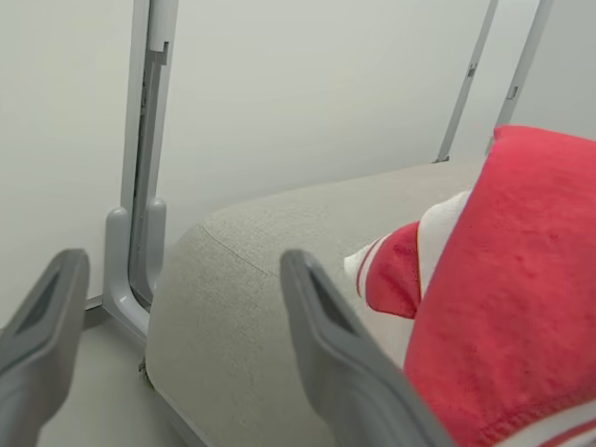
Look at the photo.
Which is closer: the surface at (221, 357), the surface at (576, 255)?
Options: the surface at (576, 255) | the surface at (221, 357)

the surface at (576, 255)

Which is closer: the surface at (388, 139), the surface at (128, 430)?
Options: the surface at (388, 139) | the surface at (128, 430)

the surface at (128, 430)

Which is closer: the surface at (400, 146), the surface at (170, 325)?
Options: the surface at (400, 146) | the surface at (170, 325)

the surface at (170, 325)

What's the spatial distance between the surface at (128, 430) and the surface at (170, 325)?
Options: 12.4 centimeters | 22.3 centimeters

22.3 centimeters

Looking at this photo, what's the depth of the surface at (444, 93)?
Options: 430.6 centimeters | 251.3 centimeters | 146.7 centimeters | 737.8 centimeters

146.7 centimeters

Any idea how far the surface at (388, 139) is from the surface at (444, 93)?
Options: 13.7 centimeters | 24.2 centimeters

24.2 centimeters

